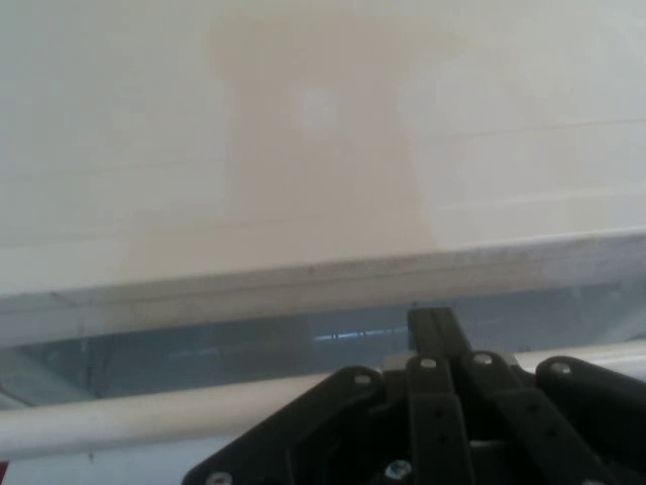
**Let me check the distance from the handle bar at (152,420) to the spot at (287,180). Give it in cm.**
11.1 centimeters

**i need the depth for the spot at (15,99)
Give it in cm.**
28.0 centimeters

**i need the depth for the handle bar at (152,420)
Give it in cm.**
23.5 centimeters

**checking depth order, the spot at (367,234) or the spot at (520,403) nearer the camera?**
The spot at (520,403)

**Judge whether the spot at (21,423) lies more than 50 centimeters away from the camera. (Y/N)**
N

**What's the distance between the spot at (520,403) and the spot at (367,234) (cm)?**
14.4 centimeters

**The spot at (237,408) and the spot at (15,99): distance (cm)?**
17.3 centimeters

**Say the depth of the spot at (287,180). Give it in cm.**
26.4 centimeters

